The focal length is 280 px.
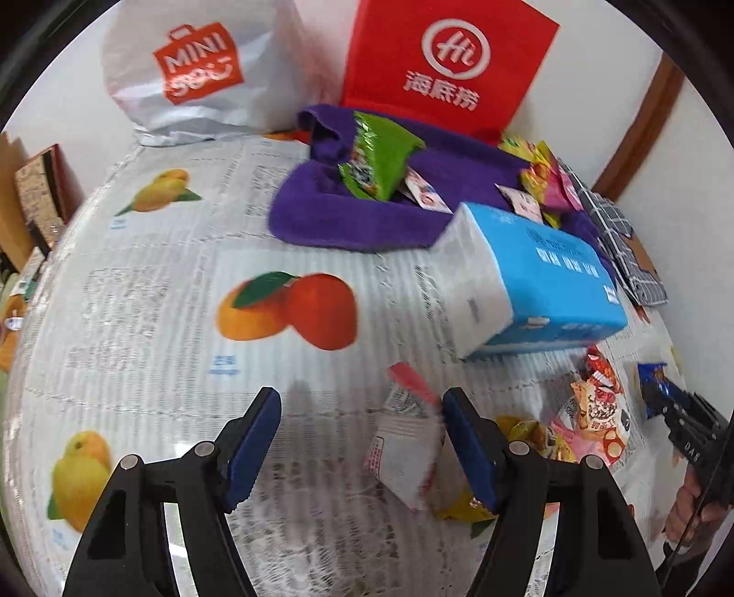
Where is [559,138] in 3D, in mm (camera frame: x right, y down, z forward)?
(423, -386, 395)

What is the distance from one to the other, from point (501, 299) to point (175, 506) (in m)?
0.190

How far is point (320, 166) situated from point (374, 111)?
0.551 feet

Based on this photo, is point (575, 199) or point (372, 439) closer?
point (372, 439)

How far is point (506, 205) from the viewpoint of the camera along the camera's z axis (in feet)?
0.915

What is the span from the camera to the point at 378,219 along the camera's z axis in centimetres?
17.0

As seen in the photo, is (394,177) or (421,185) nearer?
(394,177)

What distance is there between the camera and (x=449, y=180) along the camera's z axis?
0.277 meters

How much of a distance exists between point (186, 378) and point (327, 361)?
0.077 m

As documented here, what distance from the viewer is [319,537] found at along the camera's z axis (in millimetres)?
97

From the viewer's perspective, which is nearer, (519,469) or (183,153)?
(519,469)

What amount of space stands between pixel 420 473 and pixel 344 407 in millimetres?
53

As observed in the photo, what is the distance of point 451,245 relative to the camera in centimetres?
17.5

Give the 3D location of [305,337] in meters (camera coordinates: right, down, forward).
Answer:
(-0.031, 0.010, 0.151)

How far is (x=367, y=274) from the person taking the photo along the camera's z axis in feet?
0.600

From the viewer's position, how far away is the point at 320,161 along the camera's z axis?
0.203 meters

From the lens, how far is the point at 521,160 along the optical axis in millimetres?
322

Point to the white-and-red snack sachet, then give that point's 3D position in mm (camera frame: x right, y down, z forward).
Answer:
(404, 441), at (18, 51, 109)
